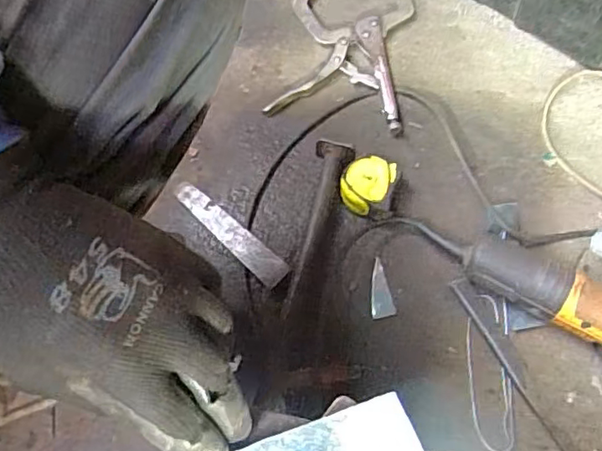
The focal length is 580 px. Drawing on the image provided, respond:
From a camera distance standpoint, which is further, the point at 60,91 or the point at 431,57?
the point at 431,57

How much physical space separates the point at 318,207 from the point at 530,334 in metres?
0.28

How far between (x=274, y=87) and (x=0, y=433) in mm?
550

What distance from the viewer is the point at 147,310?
24.8 centimetres

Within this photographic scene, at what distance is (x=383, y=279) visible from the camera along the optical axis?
0.65 meters

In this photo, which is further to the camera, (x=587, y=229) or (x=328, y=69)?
(x=328, y=69)

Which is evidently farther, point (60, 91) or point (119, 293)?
point (60, 91)

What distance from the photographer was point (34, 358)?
243 millimetres

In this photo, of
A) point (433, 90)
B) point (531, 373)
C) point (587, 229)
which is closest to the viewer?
point (531, 373)

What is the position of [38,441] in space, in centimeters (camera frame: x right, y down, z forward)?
(-14.5, 12.0, 32.9)

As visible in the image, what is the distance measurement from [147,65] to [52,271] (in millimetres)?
130

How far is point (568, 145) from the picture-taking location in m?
0.72

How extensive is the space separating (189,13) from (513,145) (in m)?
0.52

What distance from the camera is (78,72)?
30.3cm

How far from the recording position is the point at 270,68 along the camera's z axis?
2.564ft

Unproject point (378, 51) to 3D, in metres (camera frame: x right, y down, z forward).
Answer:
(0.104, -0.232, 0.767)

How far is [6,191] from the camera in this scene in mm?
254

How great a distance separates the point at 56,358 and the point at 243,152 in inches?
20.20

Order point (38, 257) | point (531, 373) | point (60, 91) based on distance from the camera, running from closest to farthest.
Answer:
point (38, 257)
point (60, 91)
point (531, 373)

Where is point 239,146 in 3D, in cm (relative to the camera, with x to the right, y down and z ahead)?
(-7.7, -10.0, 73.7)

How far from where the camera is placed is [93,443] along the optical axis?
0.33 metres

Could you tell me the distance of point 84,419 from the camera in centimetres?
33.2

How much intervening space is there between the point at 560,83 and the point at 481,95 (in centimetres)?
10.8
